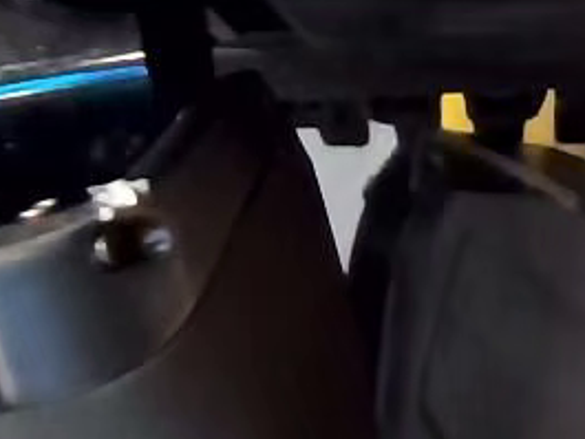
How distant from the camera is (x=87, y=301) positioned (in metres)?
0.05

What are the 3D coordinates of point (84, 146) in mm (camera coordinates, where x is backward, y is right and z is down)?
(-67, -19, -7)

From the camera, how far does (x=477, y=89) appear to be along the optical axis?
94mm

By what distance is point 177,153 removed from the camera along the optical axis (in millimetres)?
58

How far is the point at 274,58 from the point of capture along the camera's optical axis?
0.290ft

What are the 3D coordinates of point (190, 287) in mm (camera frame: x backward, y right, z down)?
(-55, -8, 5)

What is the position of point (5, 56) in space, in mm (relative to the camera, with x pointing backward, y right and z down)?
(-67, -27, -16)

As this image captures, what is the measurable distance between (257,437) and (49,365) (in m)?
0.02

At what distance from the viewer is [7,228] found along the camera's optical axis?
0.05m

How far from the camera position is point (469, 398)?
0.441 ft

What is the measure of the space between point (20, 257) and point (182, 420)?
18 millimetres

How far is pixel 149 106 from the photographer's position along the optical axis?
6.6cm

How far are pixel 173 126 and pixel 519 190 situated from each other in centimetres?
8.0

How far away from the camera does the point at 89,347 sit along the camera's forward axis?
0.05 m

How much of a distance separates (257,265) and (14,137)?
2.6 cm

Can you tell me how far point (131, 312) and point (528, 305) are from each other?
0.09 m

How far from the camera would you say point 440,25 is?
0.07 metres
